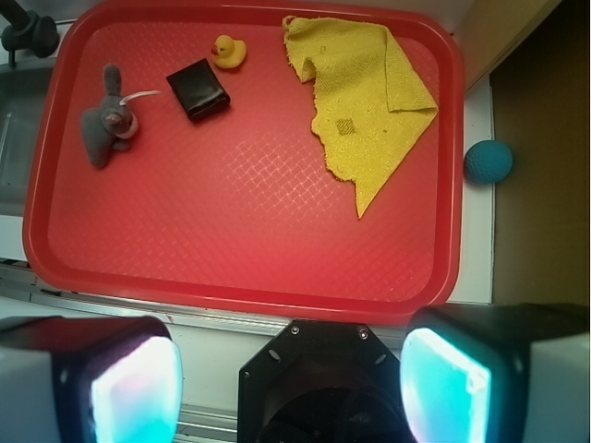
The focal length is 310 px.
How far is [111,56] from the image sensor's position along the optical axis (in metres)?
0.315

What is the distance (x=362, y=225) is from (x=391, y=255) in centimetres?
3.9

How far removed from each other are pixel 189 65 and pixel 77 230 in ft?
0.673

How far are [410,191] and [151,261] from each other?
10.16 inches

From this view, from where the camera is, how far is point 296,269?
286 millimetres

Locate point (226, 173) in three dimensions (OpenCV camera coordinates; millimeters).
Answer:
(-53, -52, 297)

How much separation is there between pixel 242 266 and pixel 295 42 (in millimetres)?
229

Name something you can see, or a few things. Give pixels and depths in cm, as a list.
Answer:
- red tray (56, 249): 29.9 cm
- grey plush toy (109, 125): 25.8 cm
- blue ball (488, 161): 26.8 cm
- yellow cloth (366, 101): 29.5 cm
- small black block (199, 88): 28.3 cm

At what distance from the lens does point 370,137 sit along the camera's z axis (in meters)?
0.292

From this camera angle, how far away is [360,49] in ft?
0.955

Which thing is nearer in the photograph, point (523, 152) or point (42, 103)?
point (523, 152)

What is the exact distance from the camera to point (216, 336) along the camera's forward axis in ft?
0.941

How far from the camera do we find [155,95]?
1.008 ft

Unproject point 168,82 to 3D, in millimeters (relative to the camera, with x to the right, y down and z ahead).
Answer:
(-116, -149, 308)

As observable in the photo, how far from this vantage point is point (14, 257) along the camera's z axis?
304 millimetres

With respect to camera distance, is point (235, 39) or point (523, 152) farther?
point (235, 39)

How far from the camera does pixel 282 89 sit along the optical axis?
30.2 cm
